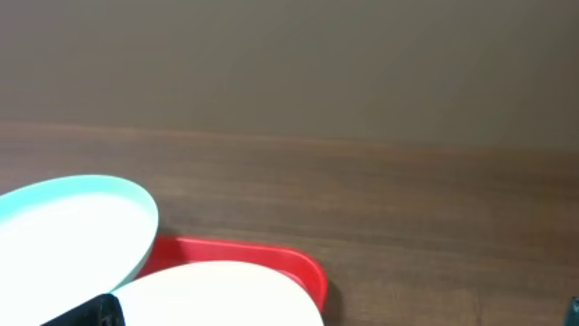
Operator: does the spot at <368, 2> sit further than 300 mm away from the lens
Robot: yes
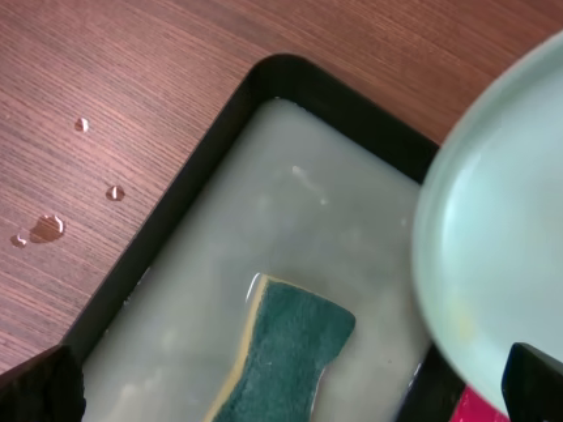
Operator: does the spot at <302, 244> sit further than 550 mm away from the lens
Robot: no
